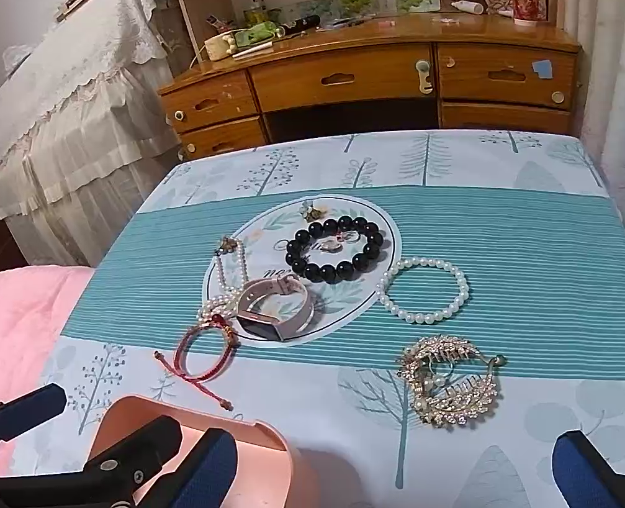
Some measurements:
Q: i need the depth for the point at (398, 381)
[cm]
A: 25.5
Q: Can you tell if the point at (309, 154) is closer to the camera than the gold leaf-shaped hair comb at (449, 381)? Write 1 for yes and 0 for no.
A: 0
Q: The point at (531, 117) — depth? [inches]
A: 32.0
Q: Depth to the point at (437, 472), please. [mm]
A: 199
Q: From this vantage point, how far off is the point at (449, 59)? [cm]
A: 80.1
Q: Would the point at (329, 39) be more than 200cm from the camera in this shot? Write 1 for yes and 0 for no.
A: 0
